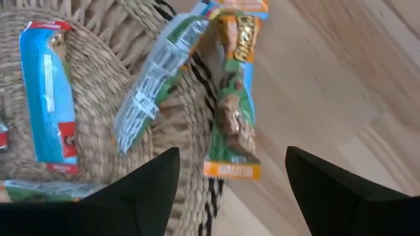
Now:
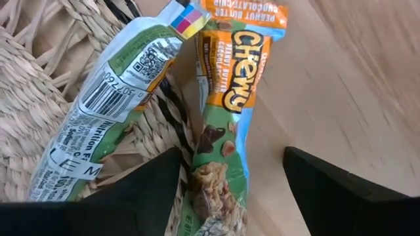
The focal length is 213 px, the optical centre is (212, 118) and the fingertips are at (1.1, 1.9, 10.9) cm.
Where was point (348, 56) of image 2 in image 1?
[311, 26]
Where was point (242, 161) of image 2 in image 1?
[248, 97]
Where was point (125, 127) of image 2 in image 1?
[173, 81]
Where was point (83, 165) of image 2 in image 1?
[150, 105]
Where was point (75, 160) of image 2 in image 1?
[147, 100]
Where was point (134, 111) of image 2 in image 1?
[179, 69]
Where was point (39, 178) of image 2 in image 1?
[127, 112]
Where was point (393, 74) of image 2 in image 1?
[341, 34]
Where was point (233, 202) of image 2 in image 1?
[245, 124]
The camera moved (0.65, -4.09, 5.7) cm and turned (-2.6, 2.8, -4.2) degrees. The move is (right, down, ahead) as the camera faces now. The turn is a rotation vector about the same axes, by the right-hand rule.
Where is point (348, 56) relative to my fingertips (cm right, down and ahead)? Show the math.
Same point in image 1: (311, 26)
Lens distortion: small
With the camera's turn undone = (311, 26) rotated by (2.6, -2.8, 4.2) degrees = (307, 24)
Disparity in x = 307 - 348 = -41 px
Pixels from centre = 307 - 212 = 95 px
Depth = (focal length × move right - pixels from centre × move ahead) / disparity = (213 × 0.65 - 95 × 5.7) / (-41) = (138.45 - 541.5) / (-41) = -403.05 / (-41) = 9.8 cm
Right of the camera = (x - centre x) × depth / focal length = (348 - 212) × 9.8 / 213 = 6.3 cm
Down from the camera = (y - centre y) × depth / focal length = (56 - 118) × 9.8 / 213 = -2.9 cm
Offset = (right, down, depth) - fingertips = (6.3, -2.9, 9.8) - (1.1, 1.9, 10.9) = (5.2, -4.8, -1.1) cm
Between the fingers? no
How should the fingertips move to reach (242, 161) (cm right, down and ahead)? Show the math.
Same point in image 1: (248, 97)
Lens distortion: small
With the camera's turn undone = (248, 97) rotated by (2.6, -2.8, 4.2) degrees = (239, 90)
Disparity in y = 90 - 161 = -71 px
Pixels from centre = 90 - 118 = -28 px
Depth = (focal length × move down - pixels from centre × move ahead) / disparity = (213 × (-4.09) - (-28) × 5.7) / (-71) = (-871.17 - (-159.6)) / (-71) = -711.57 / (-71) = 10.0 cm
Right of the camera = (x - centre x) × depth / focal length = (242 - 212) × 10.0 / 213 = 1.4 cm
Down from the camera = (y - centre y) × depth / focal length = (161 - 118) × 10.0 / 213 = 2.0 cm
Offset = (right, down, depth) - fingertips = (1.4, 2.0, 10.0) - (1.1, 1.9, 10.9) = (0.3, 0.1, -0.9) cm
Between the fingers? yes
